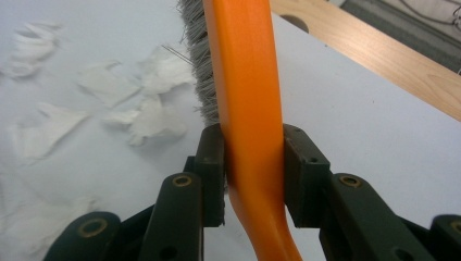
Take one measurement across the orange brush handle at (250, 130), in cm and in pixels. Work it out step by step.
True size: about 2.3 cm
Edge pixels: (223, 134), (282, 126)
Size in the image = sqrt((282 - 223)^2 + (134 - 126)^2) = 60 px
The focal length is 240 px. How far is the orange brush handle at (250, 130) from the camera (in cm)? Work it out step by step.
Distance from the camera = focal length * true size / size in the image = 240 * 2.3 / 60 = 9.2 cm
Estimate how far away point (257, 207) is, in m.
0.089
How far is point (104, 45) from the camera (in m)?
0.241
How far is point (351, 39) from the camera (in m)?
0.312
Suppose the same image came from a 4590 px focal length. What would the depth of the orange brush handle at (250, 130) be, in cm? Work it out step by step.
Distance from the camera = focal length * true size / size in the image = 4590 * 2.3 / 60 = 175.9 cm
